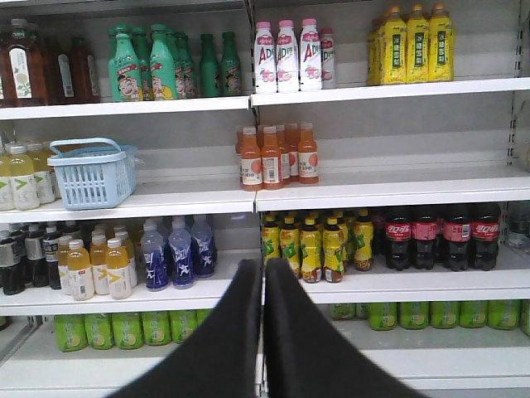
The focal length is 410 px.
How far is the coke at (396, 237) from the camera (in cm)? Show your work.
Real span ≈ 7.4 cm
Edge pixels: (386, 237), (410, 237)
Span in the image = 410 - 386 = 24 px
Distance = focal length × real span / span in the image = 410 × 7.4 / 24 = 126.4 cm
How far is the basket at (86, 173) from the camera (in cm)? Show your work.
Real span ≈ 23.3 cm
Edge pixels: (56, 175), (134, 171)
Span in the image = √((134 - 56)² + (175 - 171)²) = 78 px
Distance = focal length × real span / span in the image = 410 × 23.3 / 78 = 122.5 cm
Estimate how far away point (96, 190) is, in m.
1.151
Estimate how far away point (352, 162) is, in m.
1.481
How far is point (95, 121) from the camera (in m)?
1.483
